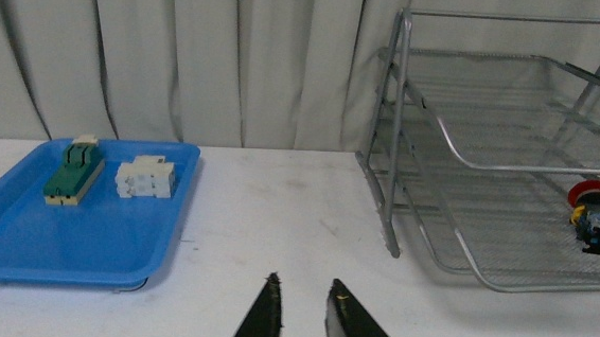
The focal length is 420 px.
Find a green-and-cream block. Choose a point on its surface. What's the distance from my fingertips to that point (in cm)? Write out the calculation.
Where the fingertips would meet: at (297, 277), depth ~ 10.2 cm
Green-and-cream block: at (69, 171), depth ~ 60.6 cm
Ahead = object depth - fingertip depth = 60.6 - 10.2 = 50.4 cm
Right of the fingertips ~ -28.3 cm
Down from the fingertips ~ -4.6 cm
Straight-line distance = sqrt(ahead**2 + right**2 + down**2) = sqrt(50.4**2 + (-28.3)**2 + (-4.6)**2) = 58.0 cm
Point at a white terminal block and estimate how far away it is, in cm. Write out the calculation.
Location: (144, 177)
Edges: (116, 175), (174, 177)
Apparent span = sqrt((174 - 116)**2 + (177 - 175)**2) = 58 px
Physical span ~ 8.1 cm
Depth = focal length * physical span / apparent span = 420 * 8.1 / 58 = 58.7 cm
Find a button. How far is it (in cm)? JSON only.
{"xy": [587, 209], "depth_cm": 38.2}
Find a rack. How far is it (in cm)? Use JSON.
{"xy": [399, 140], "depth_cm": 52.5}
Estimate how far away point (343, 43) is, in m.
0.634
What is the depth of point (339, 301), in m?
0.088
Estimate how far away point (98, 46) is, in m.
0.655
